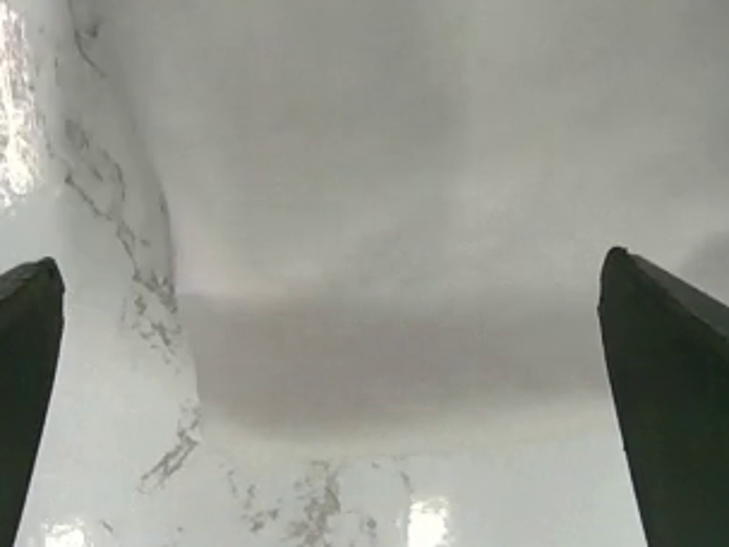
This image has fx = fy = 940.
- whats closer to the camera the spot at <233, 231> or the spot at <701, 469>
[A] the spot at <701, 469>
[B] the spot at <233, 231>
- [A] the spot at <701, 469>
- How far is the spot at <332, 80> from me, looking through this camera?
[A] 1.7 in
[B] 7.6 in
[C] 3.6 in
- [B] 7.6 in
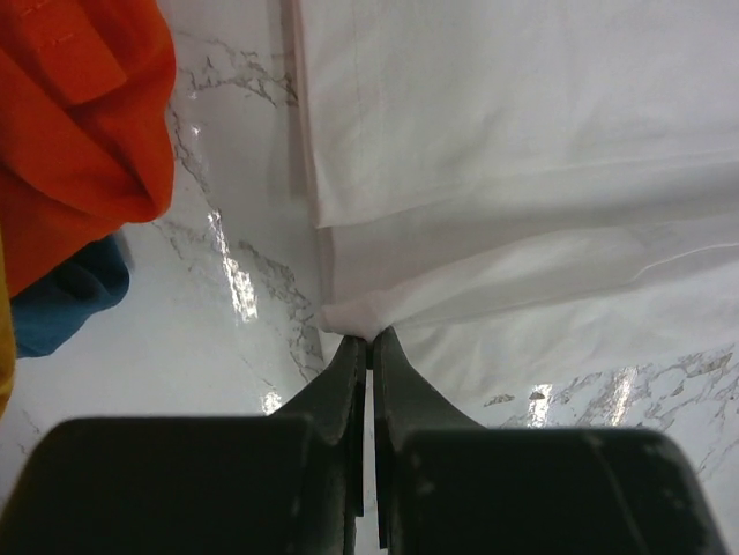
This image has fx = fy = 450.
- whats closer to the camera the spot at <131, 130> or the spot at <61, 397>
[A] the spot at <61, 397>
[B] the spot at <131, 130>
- [B] the spot at <131, 130>
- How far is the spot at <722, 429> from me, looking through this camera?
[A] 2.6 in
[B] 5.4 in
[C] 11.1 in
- [C] 11.1 in
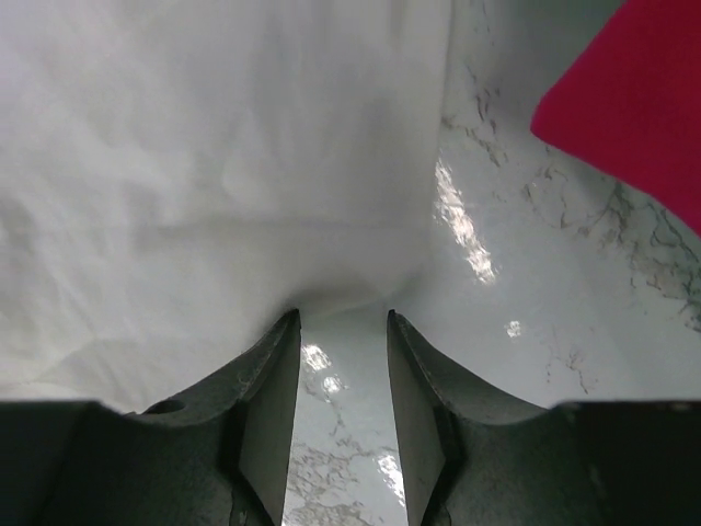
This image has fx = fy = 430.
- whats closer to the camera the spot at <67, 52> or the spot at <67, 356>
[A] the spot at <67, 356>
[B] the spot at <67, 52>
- [B] the spot at <67, 52>
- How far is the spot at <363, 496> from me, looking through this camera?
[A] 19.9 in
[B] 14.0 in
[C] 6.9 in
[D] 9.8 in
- [C] 6.9 in
